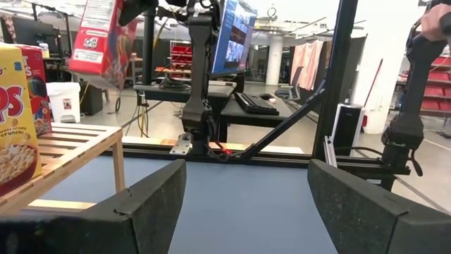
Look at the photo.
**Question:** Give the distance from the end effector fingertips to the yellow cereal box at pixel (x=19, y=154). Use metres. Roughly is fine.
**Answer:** 0.22 metres.

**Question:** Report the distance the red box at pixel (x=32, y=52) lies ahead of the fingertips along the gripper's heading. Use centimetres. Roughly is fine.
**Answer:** 22 centimetres.

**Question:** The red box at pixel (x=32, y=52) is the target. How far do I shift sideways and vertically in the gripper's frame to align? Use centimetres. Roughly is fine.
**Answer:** Left: 27 centimetres; up: 5 centimetres.

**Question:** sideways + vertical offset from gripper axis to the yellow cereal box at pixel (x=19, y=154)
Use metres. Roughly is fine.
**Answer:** Left: 0.20 metres; down: 0.04 metres.

